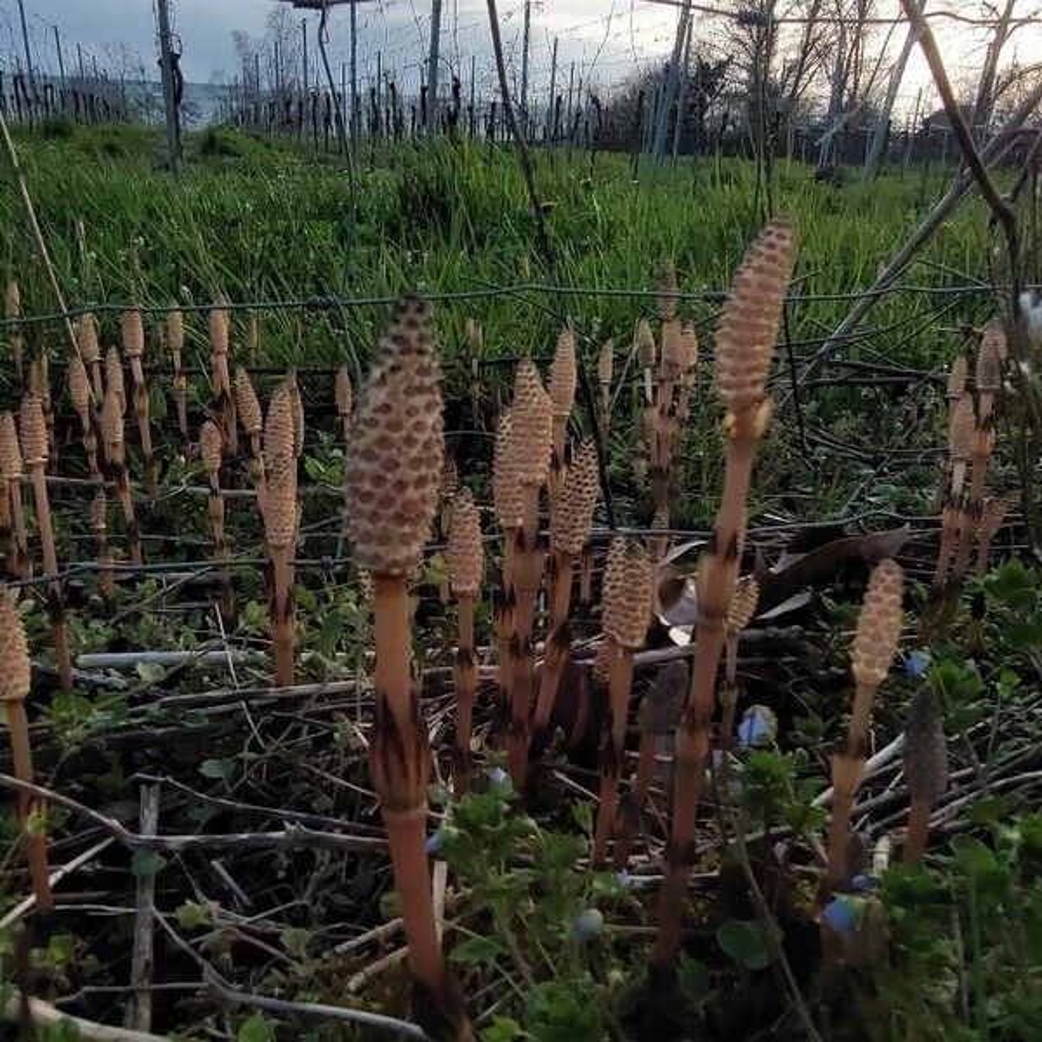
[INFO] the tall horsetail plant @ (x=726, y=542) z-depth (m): 0.373
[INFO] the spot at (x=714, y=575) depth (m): 0.374
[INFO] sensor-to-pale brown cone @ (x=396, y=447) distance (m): 0.319
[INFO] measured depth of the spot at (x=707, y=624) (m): 0.374
